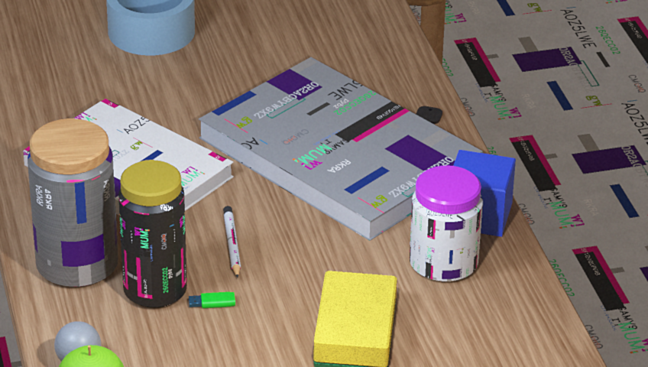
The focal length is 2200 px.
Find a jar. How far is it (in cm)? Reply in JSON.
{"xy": [72, 202], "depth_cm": 204.7}
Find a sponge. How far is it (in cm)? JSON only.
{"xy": [354, 320], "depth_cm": 203.0}
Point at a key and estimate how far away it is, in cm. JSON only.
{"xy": [429, 114], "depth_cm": 235.3}
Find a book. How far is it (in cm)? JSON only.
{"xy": [332, 144], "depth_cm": 226.8}
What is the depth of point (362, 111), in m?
2.318
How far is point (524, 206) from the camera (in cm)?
366.1
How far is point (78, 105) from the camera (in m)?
2.362
